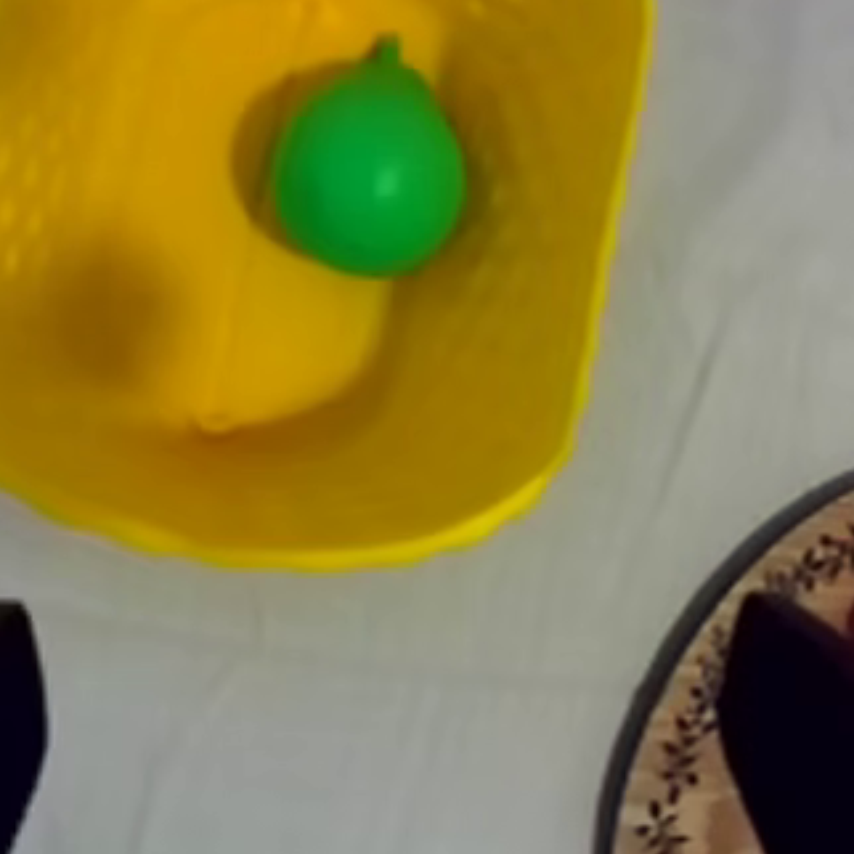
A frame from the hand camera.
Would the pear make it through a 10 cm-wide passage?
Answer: yes
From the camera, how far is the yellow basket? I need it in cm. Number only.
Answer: 31.8
